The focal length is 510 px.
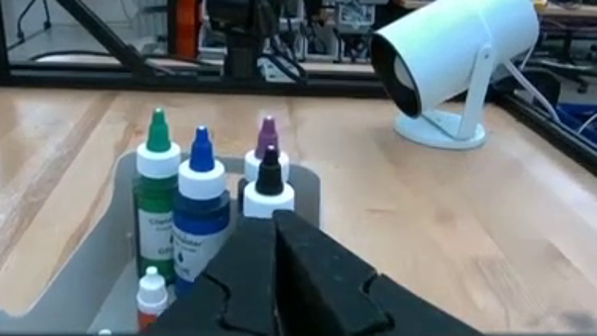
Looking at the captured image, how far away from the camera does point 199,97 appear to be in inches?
27.59

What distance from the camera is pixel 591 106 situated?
9.529 ft

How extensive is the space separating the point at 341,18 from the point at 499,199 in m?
1.86

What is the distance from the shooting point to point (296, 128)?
62.1 centimetres

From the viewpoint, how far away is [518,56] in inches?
23.32

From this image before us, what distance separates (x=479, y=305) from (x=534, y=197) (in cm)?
18.7

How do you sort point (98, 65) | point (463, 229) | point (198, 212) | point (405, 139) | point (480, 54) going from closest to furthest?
point (198, 212) < point (463, 229) < point (480, 54) < point (405, 139) < point (98, 65)

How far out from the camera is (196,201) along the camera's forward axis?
29.2 cm

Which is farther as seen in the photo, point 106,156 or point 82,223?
point 106,156

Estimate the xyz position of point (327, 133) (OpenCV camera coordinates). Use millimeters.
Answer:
(32, -42, 618)

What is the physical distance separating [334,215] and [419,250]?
75mm

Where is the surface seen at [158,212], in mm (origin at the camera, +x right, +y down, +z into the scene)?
(-88, 28, 313)

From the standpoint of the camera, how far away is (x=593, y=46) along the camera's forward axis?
13.030 feet

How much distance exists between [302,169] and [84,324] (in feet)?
0.54

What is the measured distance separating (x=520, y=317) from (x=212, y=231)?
20.9cm

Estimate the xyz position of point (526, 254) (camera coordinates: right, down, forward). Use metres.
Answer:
(0.172, 0.066, 0.426)

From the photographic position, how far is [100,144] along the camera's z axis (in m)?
0.54

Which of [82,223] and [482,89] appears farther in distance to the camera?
[482,89]

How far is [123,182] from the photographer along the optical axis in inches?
13.55

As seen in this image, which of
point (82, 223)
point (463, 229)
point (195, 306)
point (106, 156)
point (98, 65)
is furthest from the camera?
point (98, 65)

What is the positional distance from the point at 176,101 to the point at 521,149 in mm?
422

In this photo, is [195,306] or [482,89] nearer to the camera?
[195,306]

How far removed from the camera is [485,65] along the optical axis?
55.9 cm
